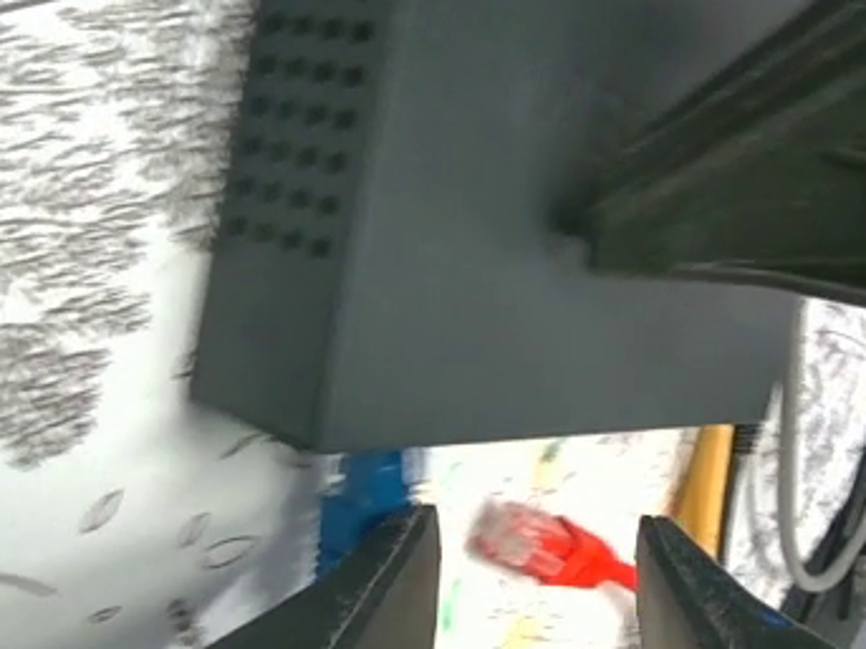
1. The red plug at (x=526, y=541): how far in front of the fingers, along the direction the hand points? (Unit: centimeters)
2.3cm
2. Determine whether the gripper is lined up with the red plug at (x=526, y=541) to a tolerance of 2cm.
No
